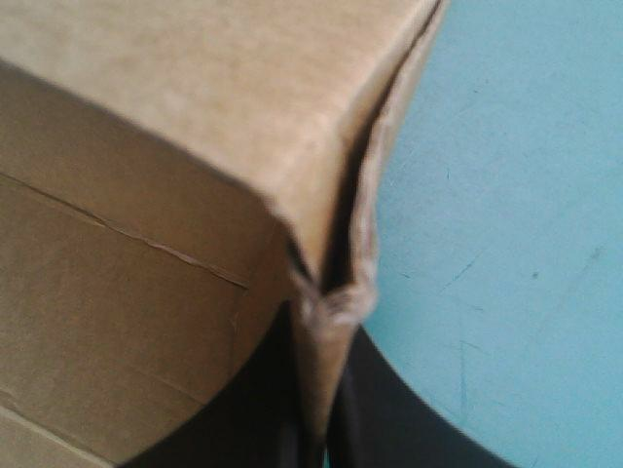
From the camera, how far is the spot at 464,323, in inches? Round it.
Approximately 11in.
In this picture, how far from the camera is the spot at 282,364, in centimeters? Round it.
Approximately 9cm.
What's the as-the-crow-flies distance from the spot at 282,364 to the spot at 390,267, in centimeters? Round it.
Approximately 20cm.
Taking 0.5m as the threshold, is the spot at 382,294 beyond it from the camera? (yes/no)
No.
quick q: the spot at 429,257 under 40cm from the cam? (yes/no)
Yes.
